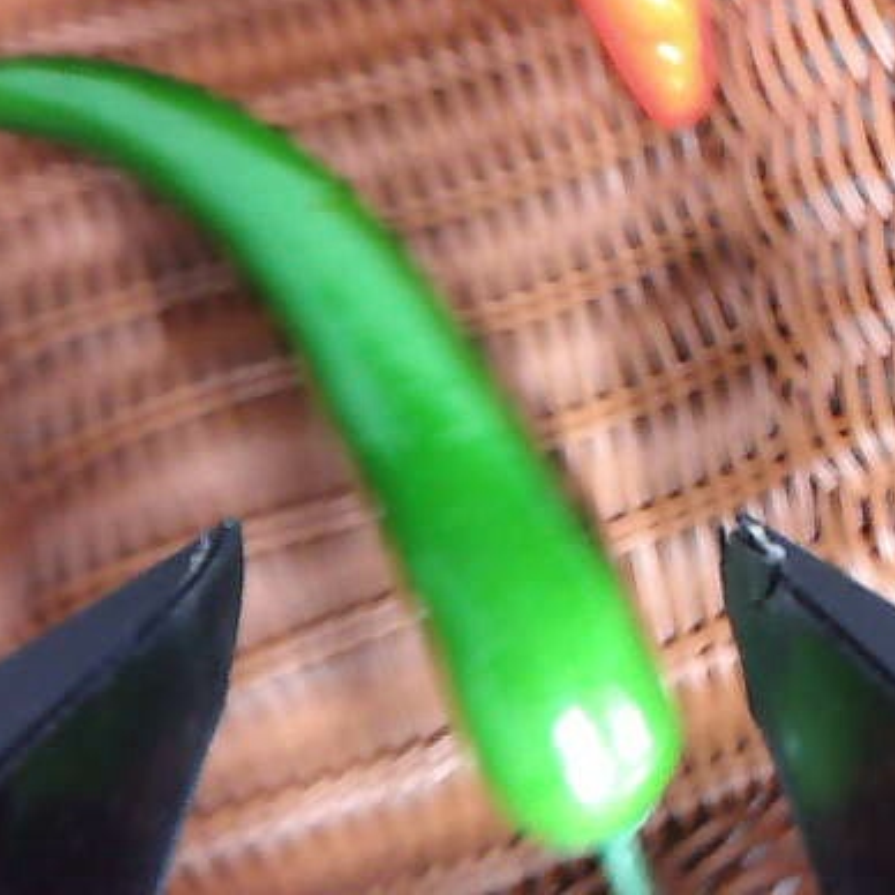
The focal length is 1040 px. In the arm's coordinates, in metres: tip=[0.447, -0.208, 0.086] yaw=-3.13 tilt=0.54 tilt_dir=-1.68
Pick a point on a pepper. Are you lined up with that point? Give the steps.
Pepper: pixel (358, 379)
Spot straight below the gripper: (482, 583)
Gap right in the image ≈ -0.018 m
Gap up in the image ≈ 0.030 m
Image right, in the arm's axes = (cos(yaw), sin(yaw)) = (cos(-3.13), sin(-3.13)) = (-1.000, -0.012)
Image up, in the arm's axes = (-sin(yaw), cos(yaw)) = (0.012, -1.000)
Move = gap right · image right + gap up · image up = -0.018 · (-1.000, -0.012) + 0.030 · (0.012, -1.000) = (0.018, -0.030) m
New position = tip + move = (0.447, -0.208) + (0.018, -0.030) = (0.465, -0.238) m
Distance to move = √(0.018² + (-0.030)²) = 0.035 m
Lined up (within 0.02 m)? 0.035 ≥ 0.02, so no
